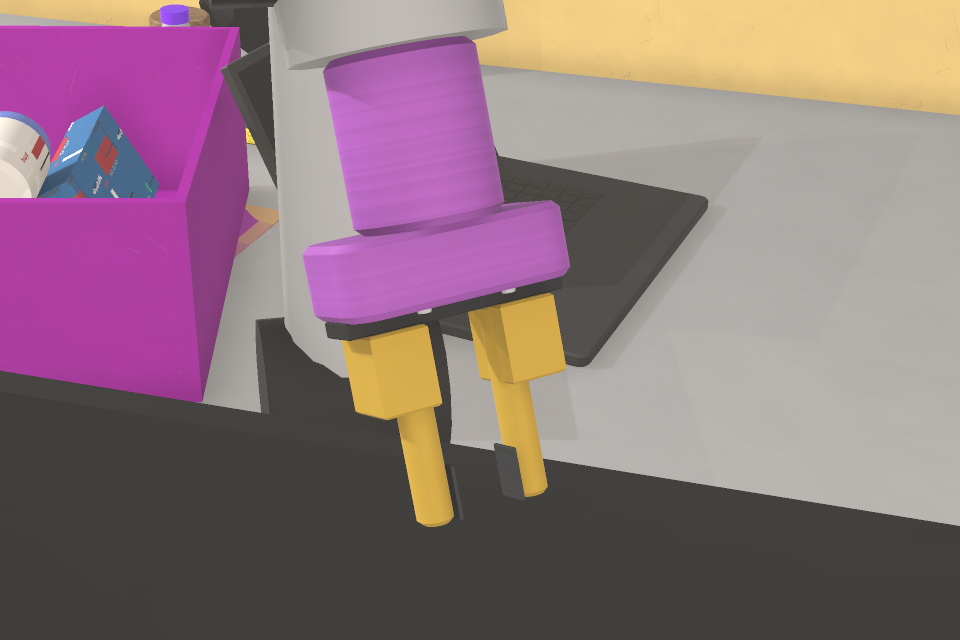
Which one is less deep in the scene, the spot at pixel (189, 388) or the spot at pixel (898, 86)?
Answer:
the spot at pixel (189, 388)
Which one's further back, the spot at pixel (586, 192) or the spot at pixel (287, 360)?
Answer:
the spot at pixel (586, 192)
How far is the spot at pixel (189, 388) away from the spot at pixel (57, 186)?
Answer:
0.8 feet
If I'm looking through this camera, how far away is the spot at pixel (657, 265)?
Answer:
4.4 feet
I wonder if the spot at pixel (57, 186) is further away from the camera than the spot at pixel (628, 171). Reply YES or NO.
Answer:
NO
